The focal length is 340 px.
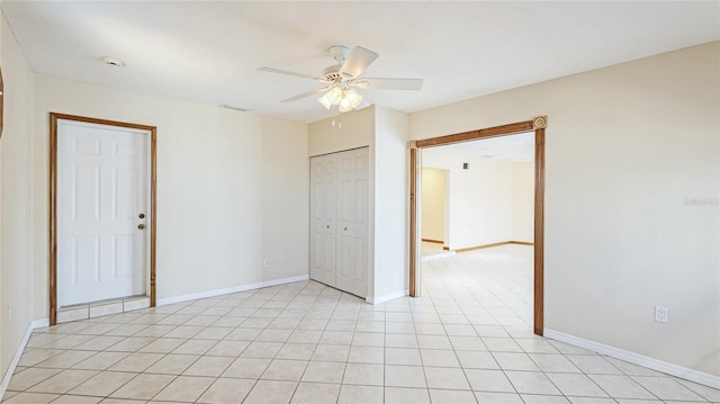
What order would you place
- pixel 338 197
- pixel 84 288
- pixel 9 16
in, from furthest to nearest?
1. pixel 338 197
2. pixel 84 288
3. pixel 9 16

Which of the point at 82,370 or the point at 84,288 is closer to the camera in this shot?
the point at 82,370

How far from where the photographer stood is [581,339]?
9.76 ft

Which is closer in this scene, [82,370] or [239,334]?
[82,370]

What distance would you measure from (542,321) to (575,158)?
1.56 metres

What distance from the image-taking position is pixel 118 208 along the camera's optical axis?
3.81 meters

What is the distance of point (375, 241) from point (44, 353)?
3185 mm

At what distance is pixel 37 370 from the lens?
2471mm

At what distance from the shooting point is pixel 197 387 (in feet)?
7.47

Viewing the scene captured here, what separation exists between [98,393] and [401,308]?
2.82 meters

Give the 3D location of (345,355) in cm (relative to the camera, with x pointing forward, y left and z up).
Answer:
(278, 12, -126)

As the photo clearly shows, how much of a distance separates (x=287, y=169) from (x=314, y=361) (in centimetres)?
309

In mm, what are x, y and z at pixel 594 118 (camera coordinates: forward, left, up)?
(2900, -2022, 718)

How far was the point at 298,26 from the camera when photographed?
88.8 inches

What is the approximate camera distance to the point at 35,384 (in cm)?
229

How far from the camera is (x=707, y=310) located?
238cm

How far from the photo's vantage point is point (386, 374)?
2.47 m

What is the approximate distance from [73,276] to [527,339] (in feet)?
15.2

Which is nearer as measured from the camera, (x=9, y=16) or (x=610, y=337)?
(x=9, y=16)

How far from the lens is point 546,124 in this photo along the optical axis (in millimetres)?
3197

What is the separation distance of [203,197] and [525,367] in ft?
12.8

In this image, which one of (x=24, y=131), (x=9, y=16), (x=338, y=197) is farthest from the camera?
(x=338, y=197)

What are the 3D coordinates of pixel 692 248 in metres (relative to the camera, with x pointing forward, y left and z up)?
(2.44, -2.41, -0.33)
